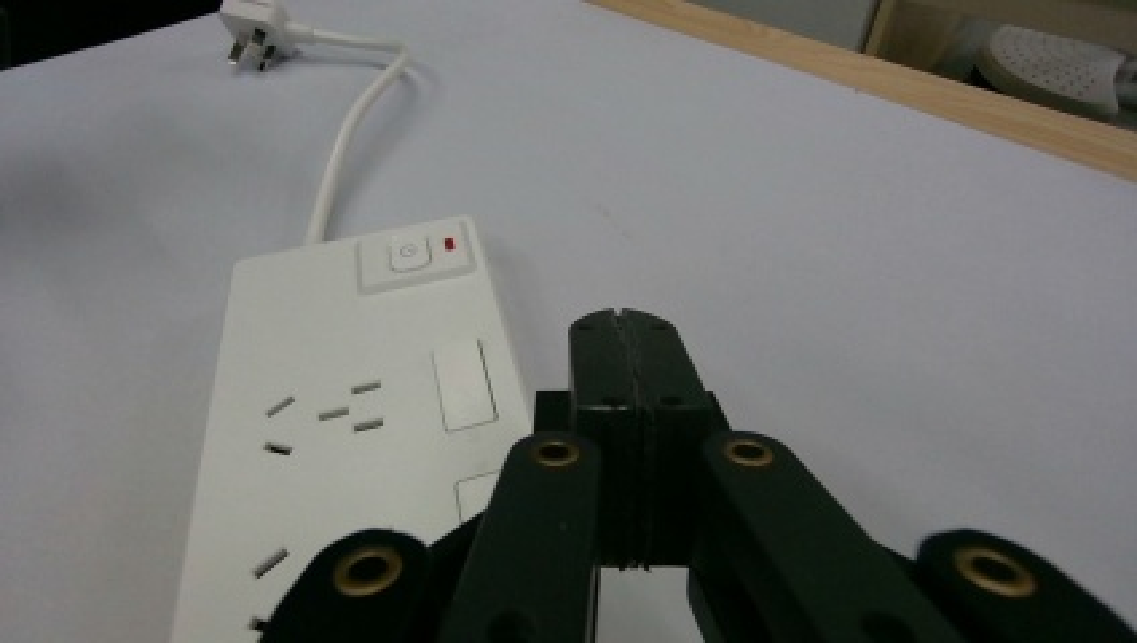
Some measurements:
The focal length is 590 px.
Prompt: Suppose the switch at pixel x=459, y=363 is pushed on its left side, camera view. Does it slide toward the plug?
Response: No.

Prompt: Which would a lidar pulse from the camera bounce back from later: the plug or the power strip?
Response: The plug.

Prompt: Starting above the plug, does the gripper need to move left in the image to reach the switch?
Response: No.

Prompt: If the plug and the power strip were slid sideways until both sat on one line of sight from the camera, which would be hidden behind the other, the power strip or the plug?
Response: The plug.

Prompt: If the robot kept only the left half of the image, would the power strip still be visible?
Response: Yes.

